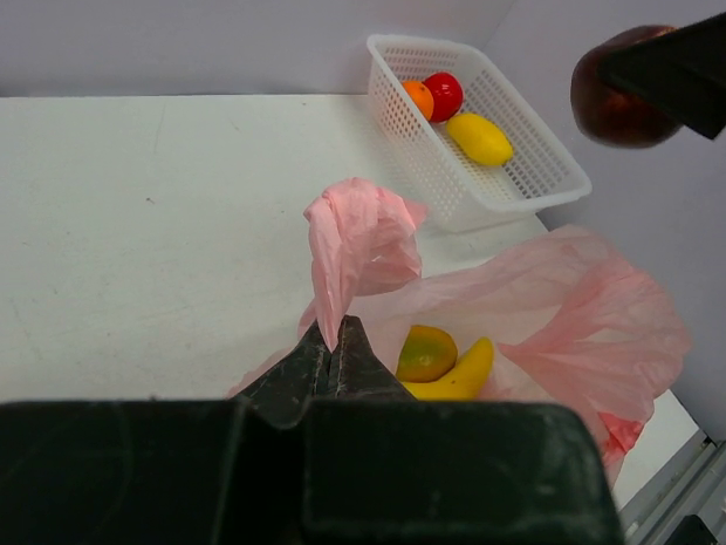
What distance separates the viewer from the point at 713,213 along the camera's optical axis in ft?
2.058

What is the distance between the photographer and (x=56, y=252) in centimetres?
43.1

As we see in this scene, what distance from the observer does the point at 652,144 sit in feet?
0.952

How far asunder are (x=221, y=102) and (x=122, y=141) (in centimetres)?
15.7

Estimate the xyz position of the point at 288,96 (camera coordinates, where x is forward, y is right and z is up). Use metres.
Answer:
(0.698, -0.113, 0.267)

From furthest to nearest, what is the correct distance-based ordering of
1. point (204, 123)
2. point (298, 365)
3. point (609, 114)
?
1. point (204, 123)
2. point (609, 114)
3. point (298, 365)

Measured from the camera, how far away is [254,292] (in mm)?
493

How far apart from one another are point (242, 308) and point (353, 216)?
0.375 m

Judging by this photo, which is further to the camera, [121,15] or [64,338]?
[121,15]

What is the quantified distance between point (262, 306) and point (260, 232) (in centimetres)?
9.8

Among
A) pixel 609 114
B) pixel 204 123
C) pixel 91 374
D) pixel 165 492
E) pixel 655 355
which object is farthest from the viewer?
pixel 204 123

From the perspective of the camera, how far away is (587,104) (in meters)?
0.295

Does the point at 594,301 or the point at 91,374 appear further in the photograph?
the point at 91,374

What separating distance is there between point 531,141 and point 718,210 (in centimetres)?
28.1

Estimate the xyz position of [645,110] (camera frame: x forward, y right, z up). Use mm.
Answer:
(276, 170, 97)

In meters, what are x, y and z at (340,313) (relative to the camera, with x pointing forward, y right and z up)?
(0.127, -0.006, -0.011)

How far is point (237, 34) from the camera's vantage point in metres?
0.587

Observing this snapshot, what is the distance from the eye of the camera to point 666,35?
256 millimetres

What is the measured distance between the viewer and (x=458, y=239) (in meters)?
0.671

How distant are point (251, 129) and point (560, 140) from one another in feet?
1.657

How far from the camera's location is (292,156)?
0.630 m

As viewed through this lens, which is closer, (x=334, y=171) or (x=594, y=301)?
(x=594, y=301)

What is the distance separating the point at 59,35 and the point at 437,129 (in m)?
0.556
